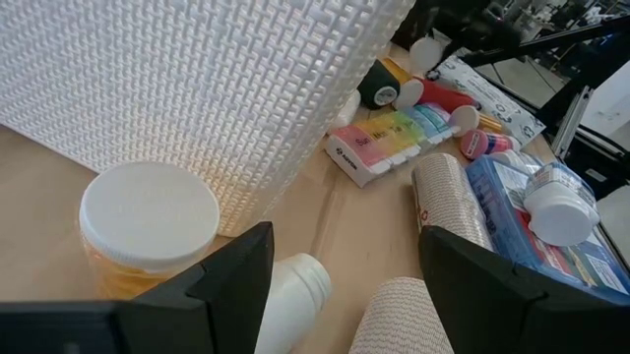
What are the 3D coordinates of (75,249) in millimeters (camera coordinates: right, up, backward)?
(-105, -30, -136)

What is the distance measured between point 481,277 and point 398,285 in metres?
0.128

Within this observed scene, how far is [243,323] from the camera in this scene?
0.075 m

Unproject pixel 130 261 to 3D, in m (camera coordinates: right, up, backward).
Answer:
(-0.060, -0.026, -0.102)

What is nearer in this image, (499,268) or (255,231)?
(499,268)

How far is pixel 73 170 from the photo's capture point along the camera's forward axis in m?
0.157

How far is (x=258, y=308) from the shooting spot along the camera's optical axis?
8.6 centimetres

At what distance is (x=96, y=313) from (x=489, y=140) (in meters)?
0.477

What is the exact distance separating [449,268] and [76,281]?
14.3cm

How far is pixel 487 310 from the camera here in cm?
7.0

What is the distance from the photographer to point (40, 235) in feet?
0.441

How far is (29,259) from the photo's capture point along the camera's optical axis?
128 mm

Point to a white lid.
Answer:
(148,216)

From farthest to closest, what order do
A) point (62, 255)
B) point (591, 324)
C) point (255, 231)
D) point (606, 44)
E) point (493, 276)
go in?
point (606, 44) > point (62, 255) > point (255, 231) > point (493, 276) > point (591, 324)

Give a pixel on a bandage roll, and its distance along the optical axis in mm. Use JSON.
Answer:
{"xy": [448, 197], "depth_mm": 266}

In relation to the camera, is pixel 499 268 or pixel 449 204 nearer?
pixel 499 268

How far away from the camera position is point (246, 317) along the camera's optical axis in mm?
77

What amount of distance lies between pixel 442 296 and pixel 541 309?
0.115ft

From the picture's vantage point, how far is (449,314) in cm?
8.5
